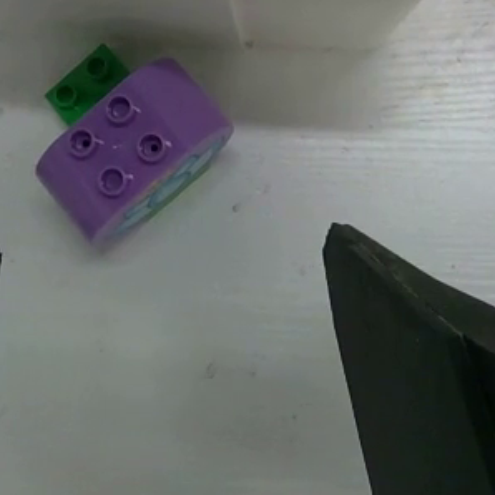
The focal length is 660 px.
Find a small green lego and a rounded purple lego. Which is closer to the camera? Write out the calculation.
Small green lego: at (88, 80), depth ≈ 25.6 cm
Rounded purple lego: at (133, 151), depth ≈ 20.7 cm
Depths: 20.7 < 25.6
Answer: rounded purple lego
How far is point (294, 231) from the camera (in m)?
0.242
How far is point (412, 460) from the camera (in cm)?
9.4
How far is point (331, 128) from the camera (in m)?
0.244
